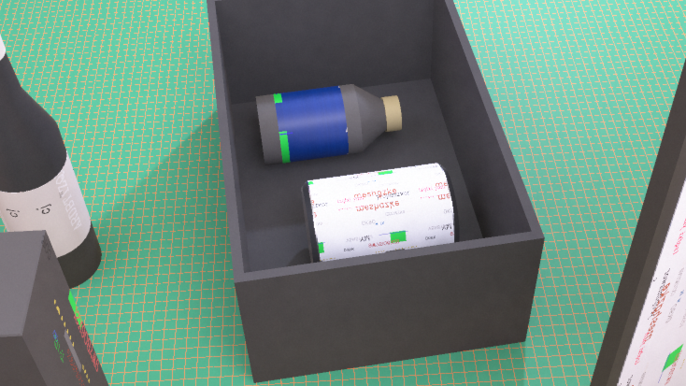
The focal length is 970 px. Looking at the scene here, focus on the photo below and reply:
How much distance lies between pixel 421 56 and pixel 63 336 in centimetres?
45.2

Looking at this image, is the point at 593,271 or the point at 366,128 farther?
the point at 366,128

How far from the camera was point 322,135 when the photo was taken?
0.798 meters

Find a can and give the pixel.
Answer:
(379, 212)

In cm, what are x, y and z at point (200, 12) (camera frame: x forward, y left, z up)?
(98.7, 14.6, 18.4)

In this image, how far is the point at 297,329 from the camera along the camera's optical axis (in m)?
0.654

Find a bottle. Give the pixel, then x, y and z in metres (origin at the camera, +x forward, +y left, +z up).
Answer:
[323, 122], at (0.795, 0.016, 0.058)

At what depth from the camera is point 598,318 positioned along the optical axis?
72.2cm

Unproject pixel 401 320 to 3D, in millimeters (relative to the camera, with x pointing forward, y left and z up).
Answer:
(665, -40, -87)

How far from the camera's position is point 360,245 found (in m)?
0.706

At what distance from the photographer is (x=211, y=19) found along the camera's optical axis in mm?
785

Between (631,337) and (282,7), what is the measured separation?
486 mm

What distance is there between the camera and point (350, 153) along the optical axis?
82.5cm

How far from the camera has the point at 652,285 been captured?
1.291 feet

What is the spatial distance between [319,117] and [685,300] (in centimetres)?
41.5

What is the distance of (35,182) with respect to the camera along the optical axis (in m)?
0.669

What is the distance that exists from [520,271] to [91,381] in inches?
11.23
